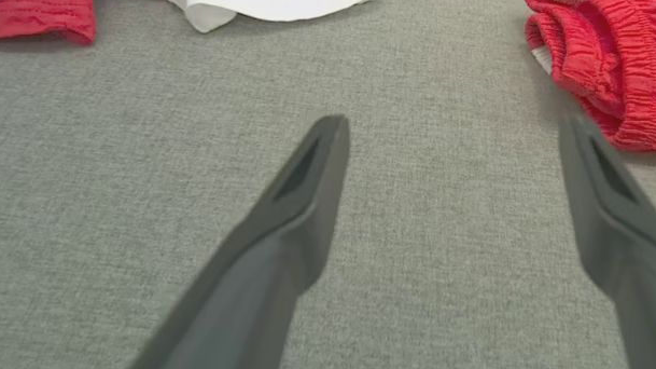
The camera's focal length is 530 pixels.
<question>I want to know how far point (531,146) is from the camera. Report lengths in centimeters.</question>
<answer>23.4 centimeters.</answer>
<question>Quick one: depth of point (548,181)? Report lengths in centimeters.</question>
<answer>The camera is 22.2 centimeters from point (548,181).</answer>
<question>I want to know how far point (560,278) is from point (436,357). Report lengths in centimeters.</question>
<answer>roughly 5.7 centimeters</answer>
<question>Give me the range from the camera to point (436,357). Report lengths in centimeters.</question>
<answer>Around 18.6 centimeters.</answer>
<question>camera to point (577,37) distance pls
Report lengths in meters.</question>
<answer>Point (577,37) sits about 0.228 meters away.</answer>
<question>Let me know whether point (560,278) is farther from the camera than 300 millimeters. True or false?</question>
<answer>False.</answer>
